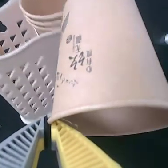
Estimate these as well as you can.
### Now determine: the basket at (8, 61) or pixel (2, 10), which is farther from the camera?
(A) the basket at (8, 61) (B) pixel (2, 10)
(B)

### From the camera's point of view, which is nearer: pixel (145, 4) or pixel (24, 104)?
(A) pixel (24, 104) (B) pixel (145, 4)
(A)

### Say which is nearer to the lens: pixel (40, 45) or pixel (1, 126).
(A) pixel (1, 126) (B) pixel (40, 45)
(B)

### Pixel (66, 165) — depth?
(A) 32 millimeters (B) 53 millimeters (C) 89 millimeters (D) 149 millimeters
(C)

